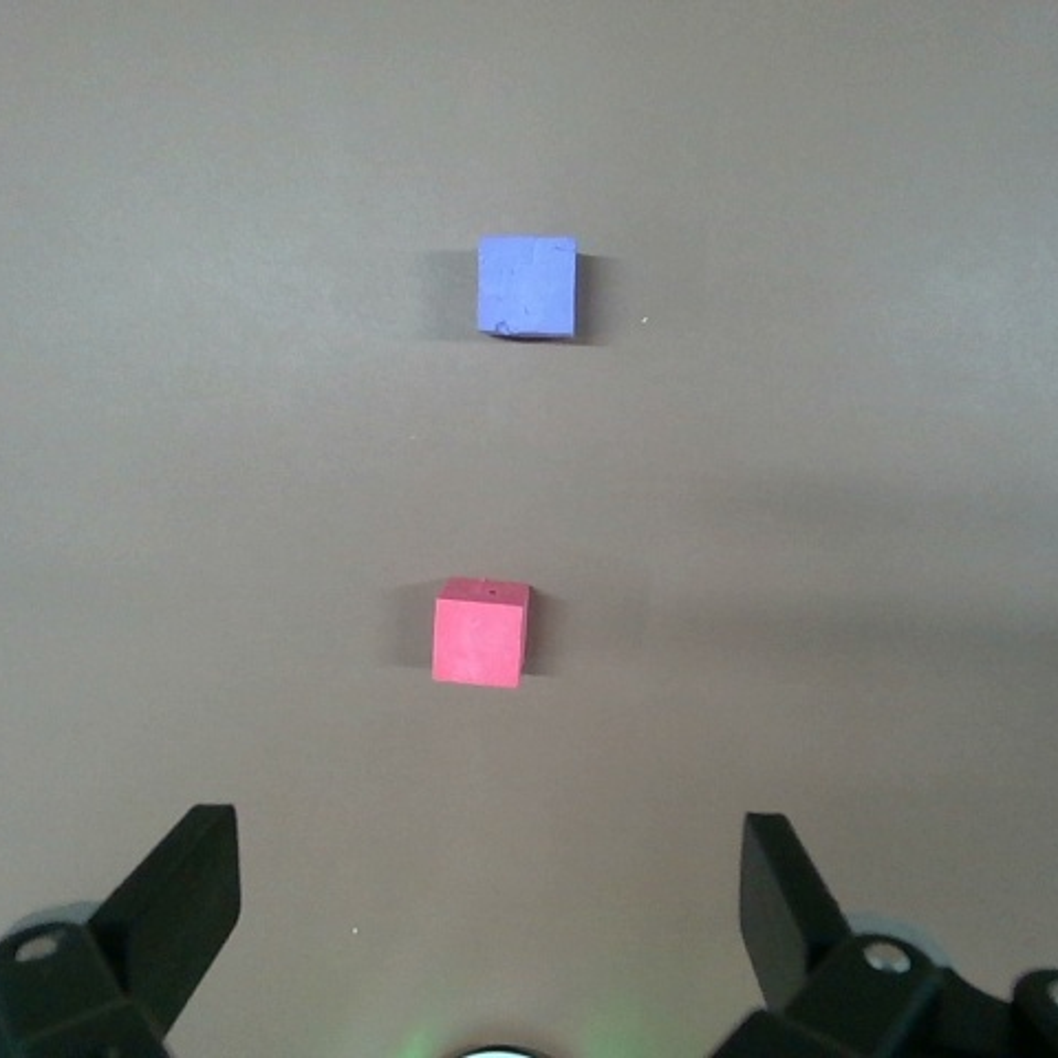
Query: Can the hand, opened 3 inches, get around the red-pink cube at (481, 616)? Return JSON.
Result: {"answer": true}
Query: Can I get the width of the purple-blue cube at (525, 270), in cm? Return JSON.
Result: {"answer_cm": 6.0}
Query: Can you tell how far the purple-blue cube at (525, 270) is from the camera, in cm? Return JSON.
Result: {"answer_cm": 53.7}
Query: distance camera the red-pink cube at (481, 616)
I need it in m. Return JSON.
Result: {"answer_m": 0.581}
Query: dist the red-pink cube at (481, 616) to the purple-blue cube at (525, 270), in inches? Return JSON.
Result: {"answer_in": 9.0}
